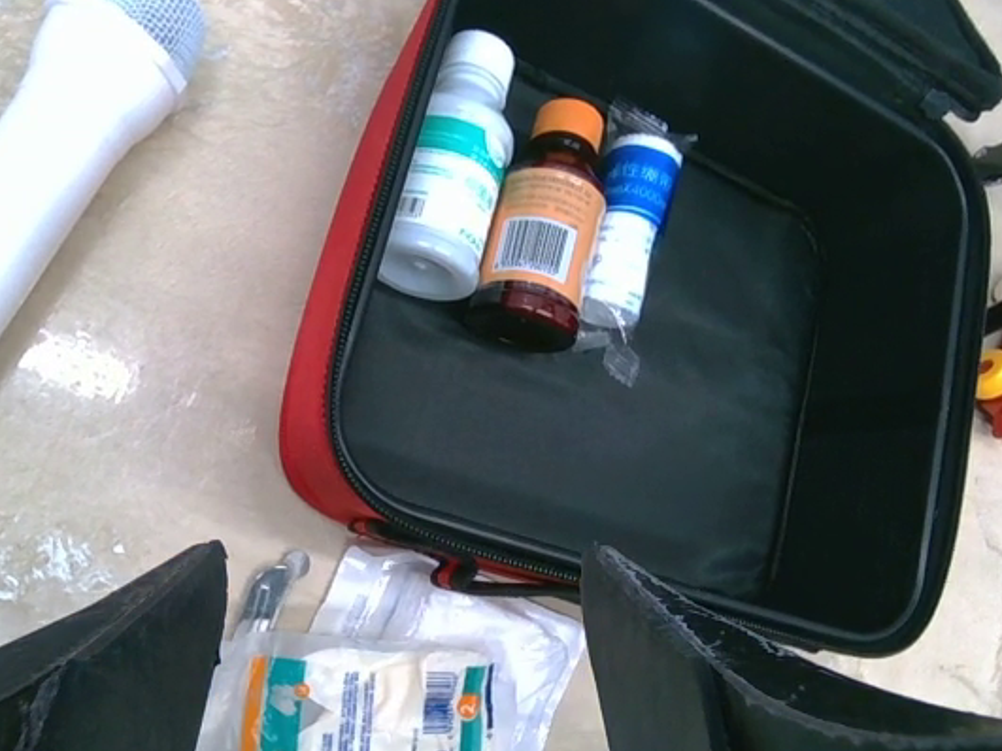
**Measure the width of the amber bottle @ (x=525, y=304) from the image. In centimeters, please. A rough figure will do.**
4 cm

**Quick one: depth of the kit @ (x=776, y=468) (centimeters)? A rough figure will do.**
36 cm from the camera.

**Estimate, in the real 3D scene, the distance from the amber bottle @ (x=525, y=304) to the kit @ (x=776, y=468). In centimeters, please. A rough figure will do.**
~17 cm

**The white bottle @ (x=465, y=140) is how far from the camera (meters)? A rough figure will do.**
0.27 m from the camera.

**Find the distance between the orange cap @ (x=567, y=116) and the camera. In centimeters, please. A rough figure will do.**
30 cm.

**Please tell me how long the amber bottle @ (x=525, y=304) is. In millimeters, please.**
close to 102 mm

